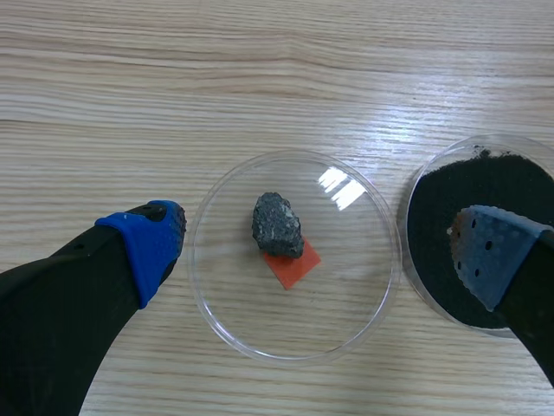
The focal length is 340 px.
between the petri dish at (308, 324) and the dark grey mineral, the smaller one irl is the dark grey mineral.
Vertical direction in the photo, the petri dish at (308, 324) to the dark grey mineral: up.
